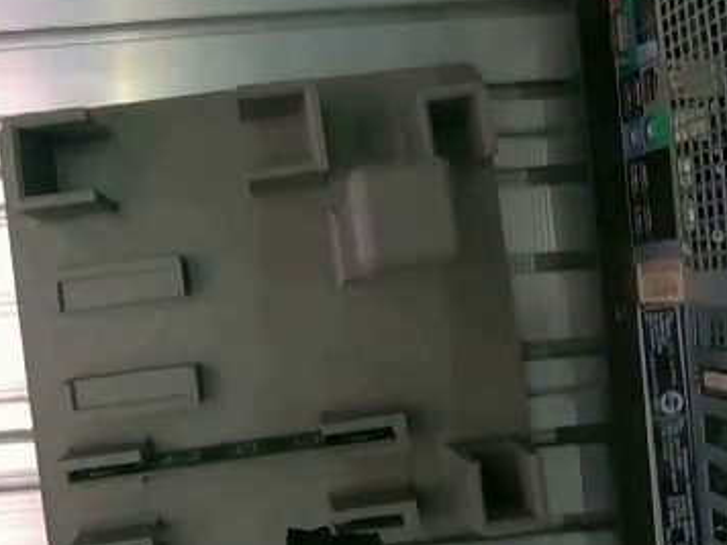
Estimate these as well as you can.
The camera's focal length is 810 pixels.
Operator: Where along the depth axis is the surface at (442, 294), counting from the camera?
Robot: It's 37 cm away.
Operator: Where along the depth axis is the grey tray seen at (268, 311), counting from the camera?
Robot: It's 35 cm away.
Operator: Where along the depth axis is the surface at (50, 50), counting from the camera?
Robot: It's 35 cm away.
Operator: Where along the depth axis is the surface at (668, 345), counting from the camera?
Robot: It's 36 cm away.
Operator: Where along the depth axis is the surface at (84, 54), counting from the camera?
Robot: It's 35 cm away.
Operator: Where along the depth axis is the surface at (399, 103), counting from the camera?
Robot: It's 36 cm away.
